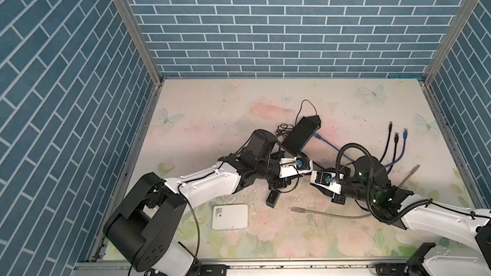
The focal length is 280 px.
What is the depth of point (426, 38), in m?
1.127
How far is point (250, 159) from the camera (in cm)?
70.0
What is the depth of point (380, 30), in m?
1.095
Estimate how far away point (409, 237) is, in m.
0.834
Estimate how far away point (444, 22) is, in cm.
106.9
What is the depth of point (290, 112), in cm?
112.6
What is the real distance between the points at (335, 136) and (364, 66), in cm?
37.1
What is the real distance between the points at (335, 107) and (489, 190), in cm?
57.8
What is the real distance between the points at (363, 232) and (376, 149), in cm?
30.2
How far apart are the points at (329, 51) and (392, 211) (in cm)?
70.5
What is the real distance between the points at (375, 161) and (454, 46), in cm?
72.1
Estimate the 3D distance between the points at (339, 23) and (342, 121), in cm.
37.4
